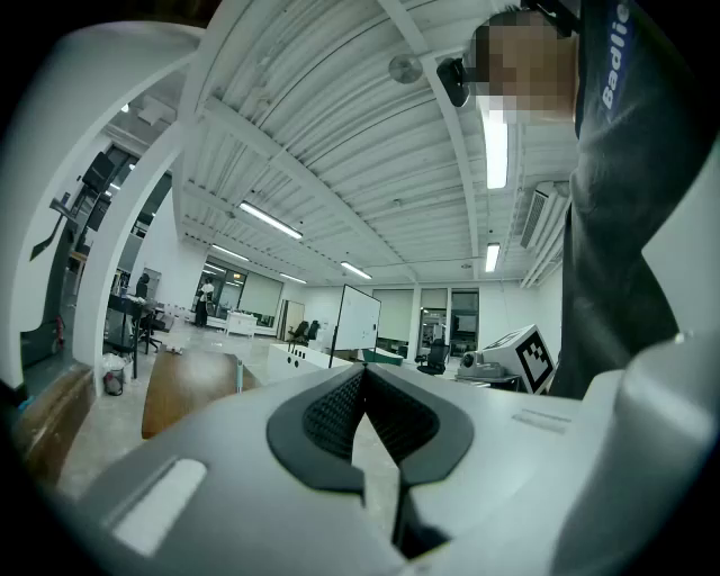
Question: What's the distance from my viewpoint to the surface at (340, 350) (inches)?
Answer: 84.2in

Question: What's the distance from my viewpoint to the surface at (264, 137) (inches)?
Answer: 53.0in

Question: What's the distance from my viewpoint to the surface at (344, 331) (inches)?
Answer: 87.5in

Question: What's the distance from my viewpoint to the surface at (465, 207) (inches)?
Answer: 80.9in

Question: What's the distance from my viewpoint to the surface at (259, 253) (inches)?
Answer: 176.8in

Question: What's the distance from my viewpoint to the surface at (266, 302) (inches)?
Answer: 189.5in

